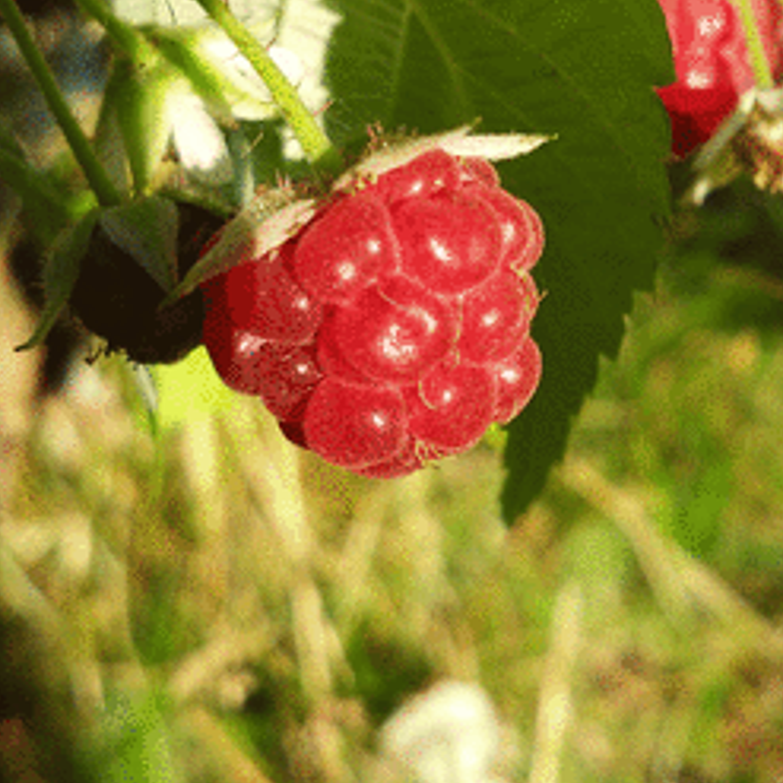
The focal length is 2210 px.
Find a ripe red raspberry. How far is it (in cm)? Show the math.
Location: (388, 318)
Edges: (255, 394), (540, 226)
Span in pixels = sqrt((540 - 255)^2 + (394 - 226)^2) = 331 px
Real span: about 1.8 cm
Depth = focal length * real span / span in pixels = 2210 * 1.8 / 331 = 12.0 cm
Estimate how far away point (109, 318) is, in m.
0.12
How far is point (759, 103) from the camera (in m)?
0.15
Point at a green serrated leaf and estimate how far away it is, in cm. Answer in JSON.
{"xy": [420, 20], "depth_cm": 13.1}
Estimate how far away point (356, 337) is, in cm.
11.9
